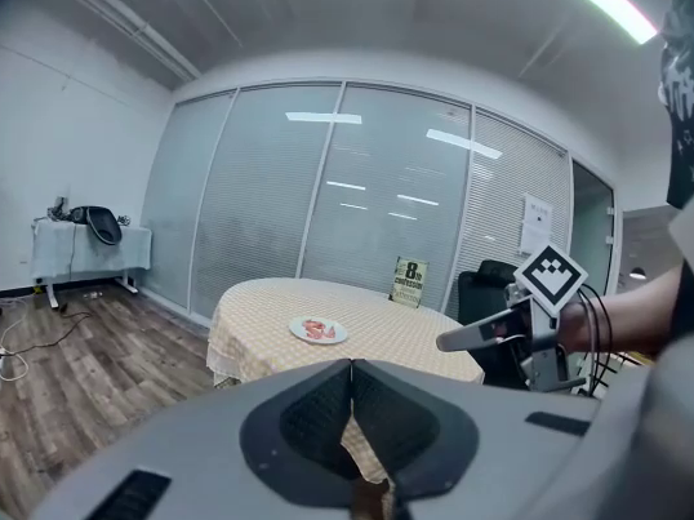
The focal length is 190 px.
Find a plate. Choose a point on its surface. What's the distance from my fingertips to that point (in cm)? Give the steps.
Where the fingertips would meet: pixel (357, 354), depth ≈ 11.0 cm
Plate: pixel (332, 332), depth ≈ 49.4 cm
Ahead = object depth - fingertip depth = 49.4 - 11.0 = 38.4 cm
Right of the fingertips ≈ -3.9 cm
Down from the fingertips ≈ 12.3 cm
Straight-line distance = √(ahead² + right² + down²) = √(38.4² + (-3.9)² + 12.3²) = 40.5 cm
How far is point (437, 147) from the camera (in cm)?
127.1
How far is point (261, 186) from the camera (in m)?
1.451
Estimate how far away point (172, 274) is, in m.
1.619
